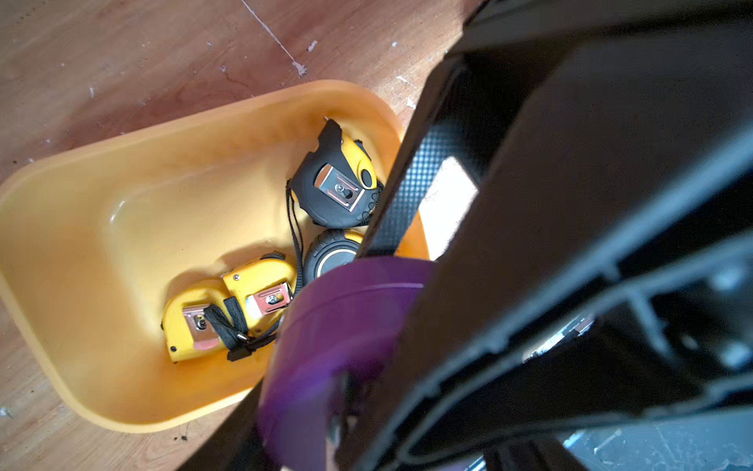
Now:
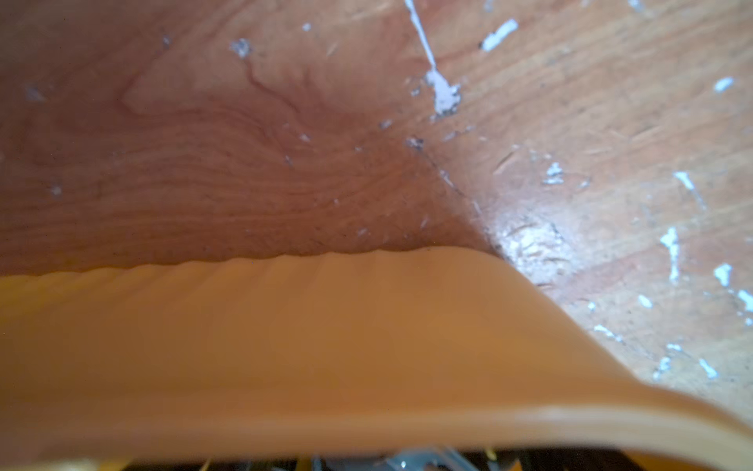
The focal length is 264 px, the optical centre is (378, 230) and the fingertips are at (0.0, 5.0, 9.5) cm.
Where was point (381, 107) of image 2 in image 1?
[279, 77]
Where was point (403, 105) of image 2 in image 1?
[287, 75]
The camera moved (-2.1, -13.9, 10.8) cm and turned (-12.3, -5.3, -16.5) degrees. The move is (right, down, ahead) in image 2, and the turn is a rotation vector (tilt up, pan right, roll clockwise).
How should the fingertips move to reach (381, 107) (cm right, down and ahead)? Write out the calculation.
Match in image 1: (279, 77)
Lens distortion: small, but non-square pixels can throw off triangulation
Depth by eye ≈ 7.9 cm
Right of the camera ≈ 0.1 cm
Down from the camera ≈ -3.5 cm
Offset = (right, down, depth) − fingertips = (0.1, -3.5, 7.9) − (0.0, 5.0, 9.5) = (0.1, -8.5, -1.6) cm
Between the fingers? no
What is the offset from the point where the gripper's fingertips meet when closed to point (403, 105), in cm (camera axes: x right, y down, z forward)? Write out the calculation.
Match in image 1: (287, 75)
Lens distortion: small, but non-square pixels can throw off triangulation
Depth by eye ≈ 7.9 cm
Right of the camera ≈ 0.8 cm
Down from the camera ≈ -3.5 cm
Offset = (right, down, depth) − fingertips = (0.8, -3.5, 7.9) − (0.0, 5.0, 9.5) = (0.8, -8.5, -1.6) cm
Between the fingers? no
